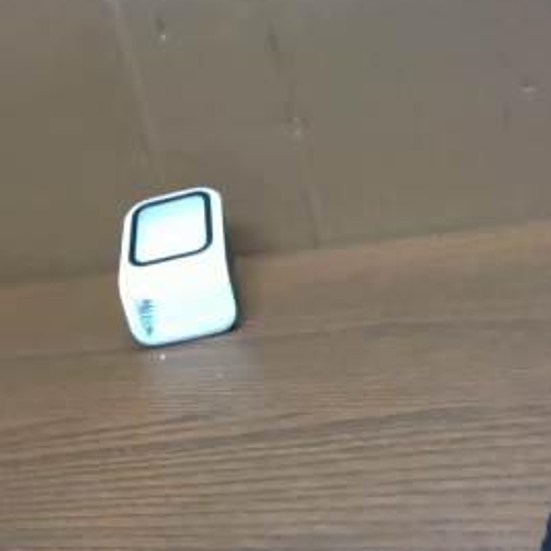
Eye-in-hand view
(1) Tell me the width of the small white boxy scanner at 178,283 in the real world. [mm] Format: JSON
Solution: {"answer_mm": 90}
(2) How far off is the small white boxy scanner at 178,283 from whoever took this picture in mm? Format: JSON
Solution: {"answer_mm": 530}
